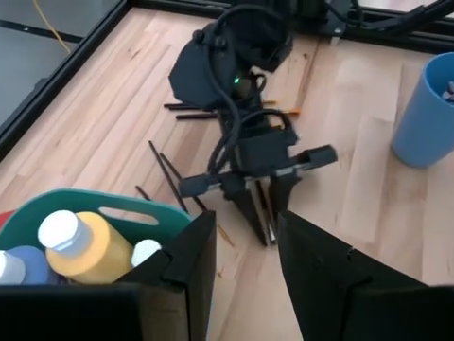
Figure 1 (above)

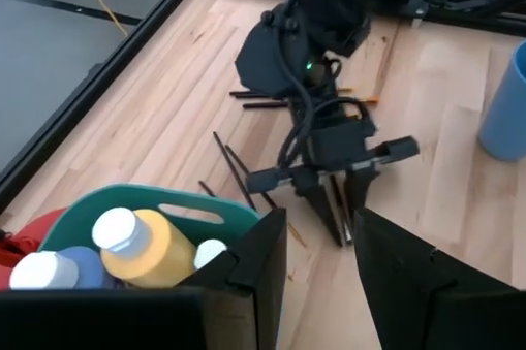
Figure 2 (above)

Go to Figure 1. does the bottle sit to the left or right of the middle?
Left
